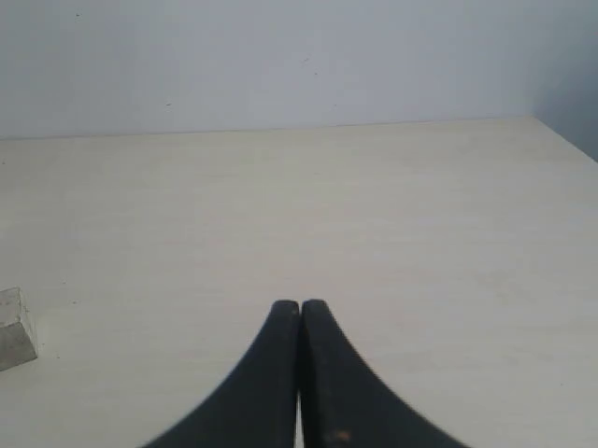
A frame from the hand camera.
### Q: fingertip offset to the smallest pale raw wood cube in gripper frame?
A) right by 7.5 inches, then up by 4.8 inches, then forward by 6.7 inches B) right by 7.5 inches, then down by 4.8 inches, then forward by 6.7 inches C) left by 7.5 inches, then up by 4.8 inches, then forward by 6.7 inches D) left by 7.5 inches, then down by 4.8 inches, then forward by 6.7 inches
D)

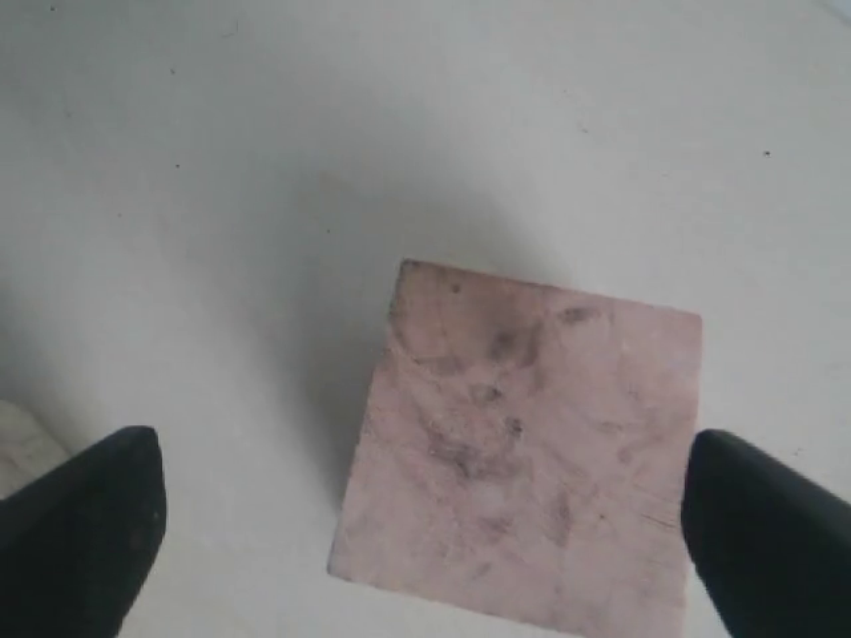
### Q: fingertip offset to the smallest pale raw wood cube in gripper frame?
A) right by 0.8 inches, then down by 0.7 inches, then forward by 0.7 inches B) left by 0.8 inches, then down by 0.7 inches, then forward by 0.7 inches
A)

